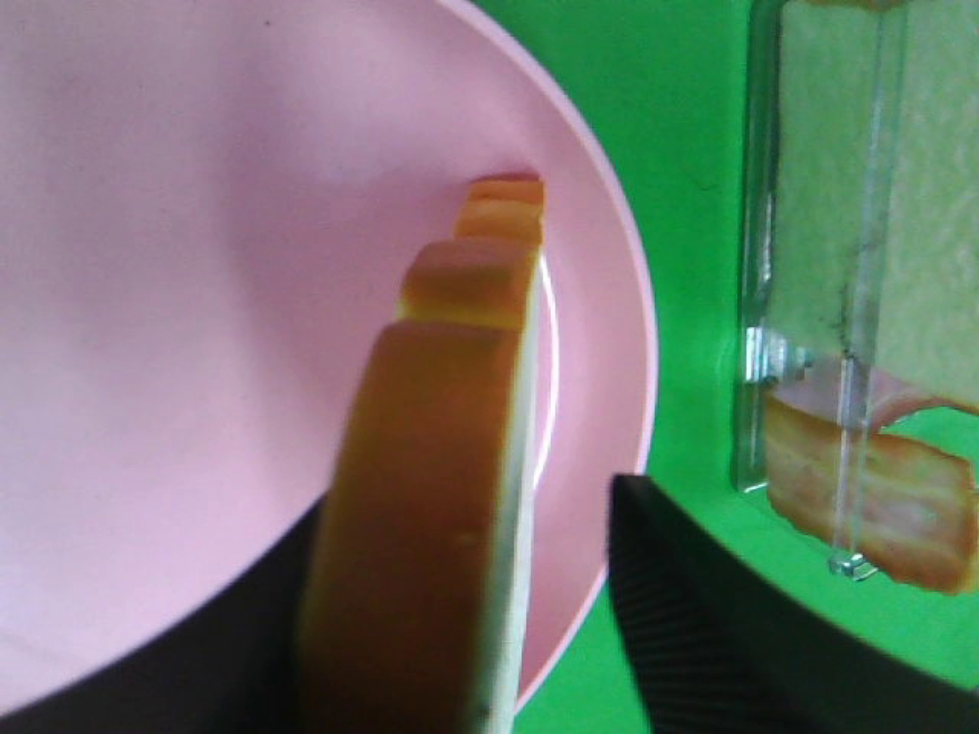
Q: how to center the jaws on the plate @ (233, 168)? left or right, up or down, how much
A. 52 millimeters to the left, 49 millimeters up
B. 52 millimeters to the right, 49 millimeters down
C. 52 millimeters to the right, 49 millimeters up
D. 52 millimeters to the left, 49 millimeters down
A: A
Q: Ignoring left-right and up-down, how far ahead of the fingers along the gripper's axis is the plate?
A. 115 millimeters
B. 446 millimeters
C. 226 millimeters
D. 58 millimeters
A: D
